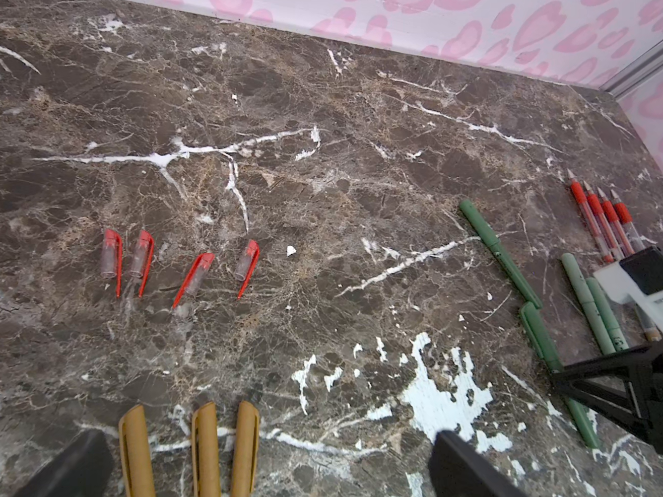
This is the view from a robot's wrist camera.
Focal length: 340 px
1. how far is the spot at pixel x=67, y=420 from the spot at pixel x=465, y=199 in real life
I need it in m. Leave out the unit.
0.438
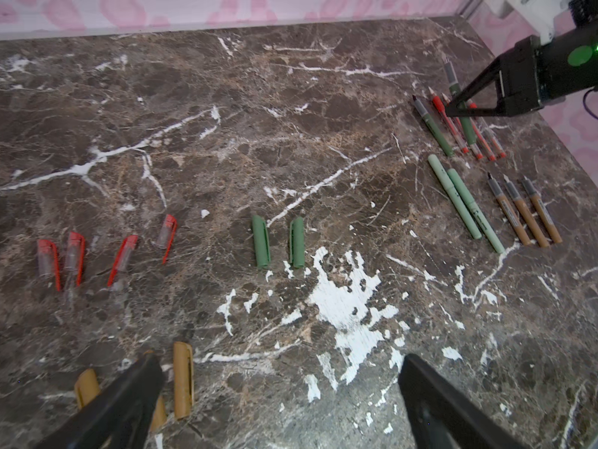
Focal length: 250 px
2. how far is the spot at pixel x=416, y=198 from the spot at pixel x=99, y=36 in real life
I need it in m. Leave out the unit.
0.507
